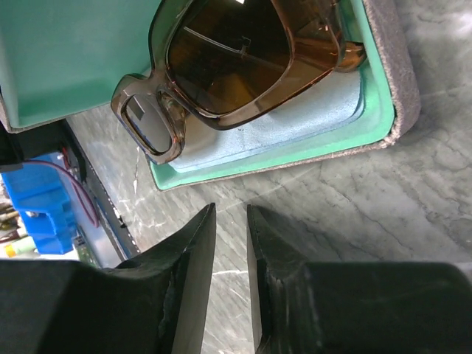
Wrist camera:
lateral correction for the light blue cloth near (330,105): right 34 mm
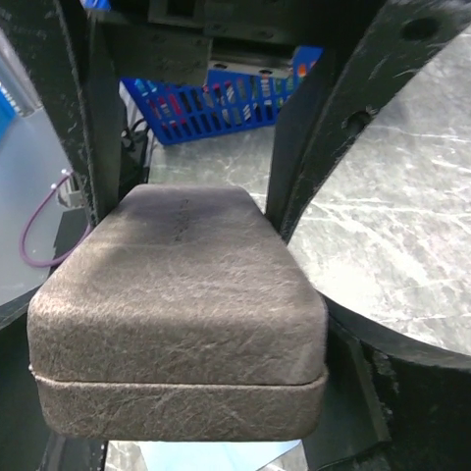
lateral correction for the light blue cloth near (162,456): left 20 mm
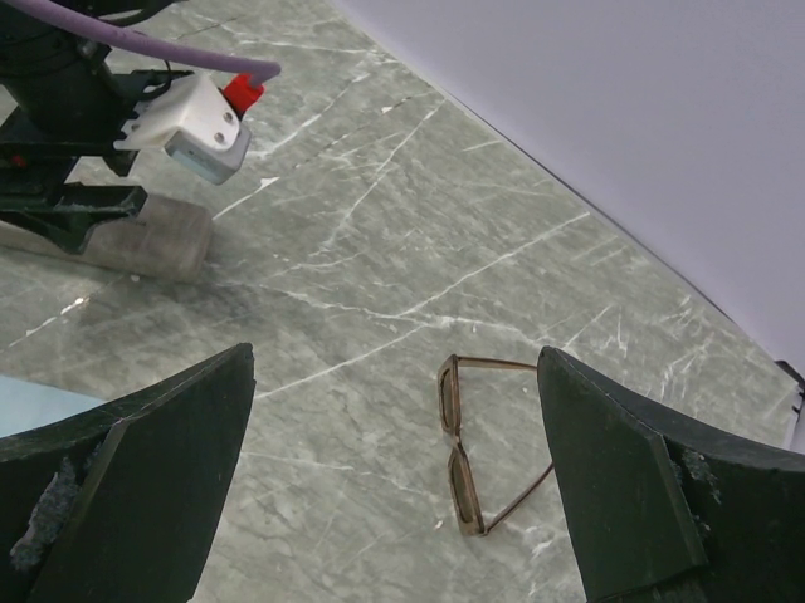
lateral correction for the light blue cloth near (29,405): left 273 mm
